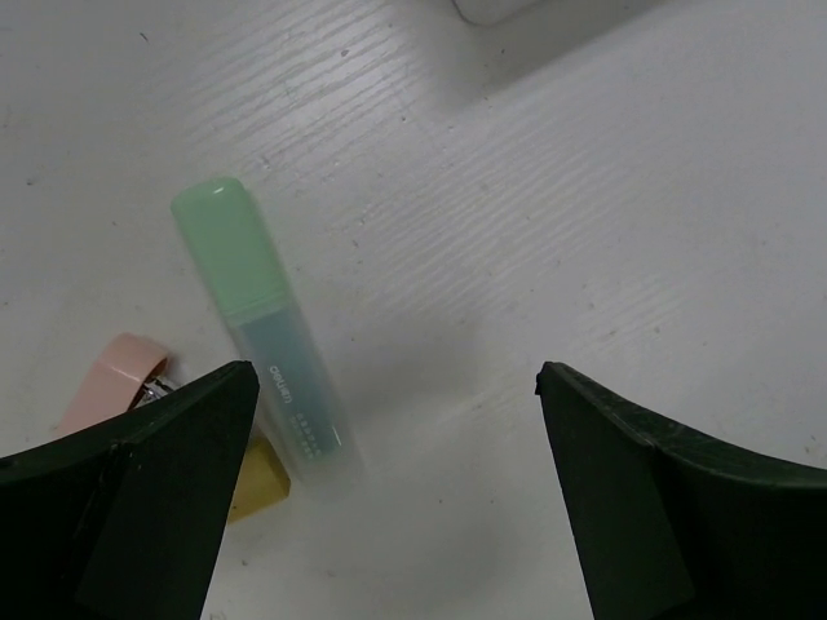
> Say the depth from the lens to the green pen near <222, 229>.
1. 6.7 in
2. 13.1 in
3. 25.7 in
1
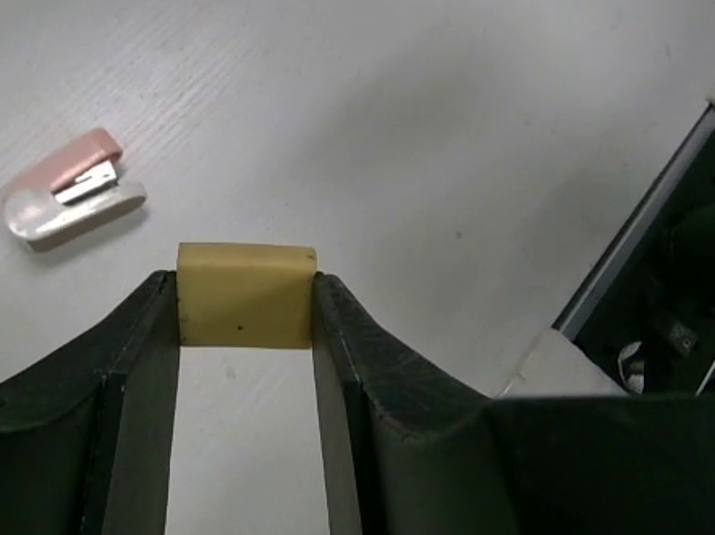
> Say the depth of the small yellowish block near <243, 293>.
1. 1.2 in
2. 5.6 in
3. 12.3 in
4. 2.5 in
2
